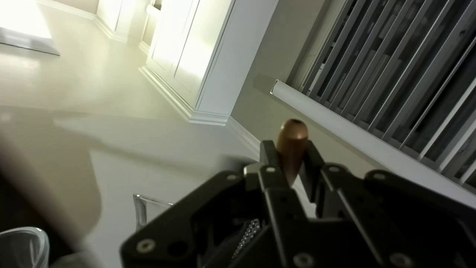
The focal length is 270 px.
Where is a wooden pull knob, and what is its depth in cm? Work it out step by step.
Pixel: (291, 142)
Opposite edges: (276, 148), (303, 155)
Apparent size = √((303 − 276)² + (155 − 148)²) = 28 px
Physical size ≈ 1.6 cm
Depth = focal length × physical size / apparent size = 270 × 1.6 / 28 = 15.4 cm
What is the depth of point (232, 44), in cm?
171.4
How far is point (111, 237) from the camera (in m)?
0.762
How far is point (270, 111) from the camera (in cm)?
180.9
